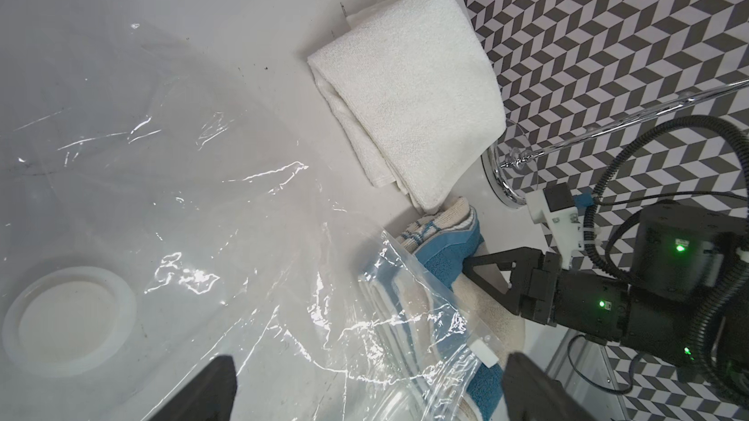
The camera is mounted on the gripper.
The side-to-side move that centers the gripper on the white zip slider at [484, 352] is 0.142 m to the right.
Measured along the approach axis, the fingertips are short of the valve cap at [68, 322] by 0.060 m.
To bring the jaws onto the white zip slider at [484, 352] vertically in the wrist view, the gripper should travel 0.199 m down.
The white zip slider at [484, 352] lies ahead of the gripper tips, along the gripper axis, by 0.140 m.
The horizontal offset in the image from the tool tip to the valve cap at [68, 322] is 0.161 m to the left.
